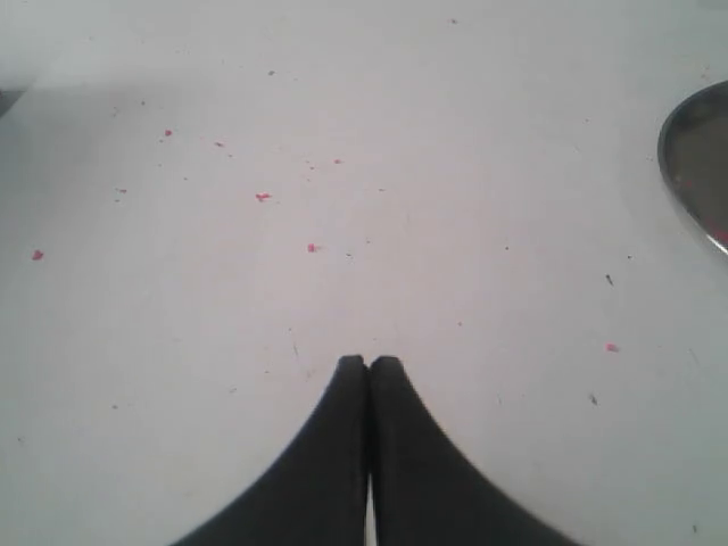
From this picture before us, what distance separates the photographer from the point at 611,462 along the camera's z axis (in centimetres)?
22.0

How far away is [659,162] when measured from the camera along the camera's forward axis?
1.149 feet

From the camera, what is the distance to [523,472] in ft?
0.71

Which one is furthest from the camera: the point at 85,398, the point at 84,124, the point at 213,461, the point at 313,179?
the point at 84,124

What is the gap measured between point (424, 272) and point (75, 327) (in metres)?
0.18

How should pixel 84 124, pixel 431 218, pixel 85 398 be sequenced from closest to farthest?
pixel 85 398
pixel 431 218
pixel 84 124

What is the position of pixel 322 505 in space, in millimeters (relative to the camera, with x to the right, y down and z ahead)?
(-5, 30, 66)

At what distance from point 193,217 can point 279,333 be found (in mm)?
114

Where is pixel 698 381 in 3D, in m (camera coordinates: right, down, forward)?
(0.146, 0.058, 0.245)

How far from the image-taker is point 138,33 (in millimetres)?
575

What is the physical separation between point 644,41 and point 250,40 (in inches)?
13.97

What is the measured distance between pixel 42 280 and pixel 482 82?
0.34 m

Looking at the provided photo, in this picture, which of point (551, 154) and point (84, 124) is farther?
point (84, 124)

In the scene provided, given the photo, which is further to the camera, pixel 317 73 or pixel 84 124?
pixel 317 73

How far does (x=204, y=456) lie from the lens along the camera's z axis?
0.24 metres

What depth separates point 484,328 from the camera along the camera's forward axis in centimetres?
27.3

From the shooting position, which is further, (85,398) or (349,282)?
(349,282)

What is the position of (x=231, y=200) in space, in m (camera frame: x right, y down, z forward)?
(-0.085, -0.030, 0.362)

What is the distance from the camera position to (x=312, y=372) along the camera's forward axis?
26.3 cm

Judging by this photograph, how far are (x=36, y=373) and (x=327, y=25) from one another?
42.2 centimetres

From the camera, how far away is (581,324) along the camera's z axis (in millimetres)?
271

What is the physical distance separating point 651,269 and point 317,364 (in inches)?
7.09

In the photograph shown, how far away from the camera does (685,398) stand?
0.24 m
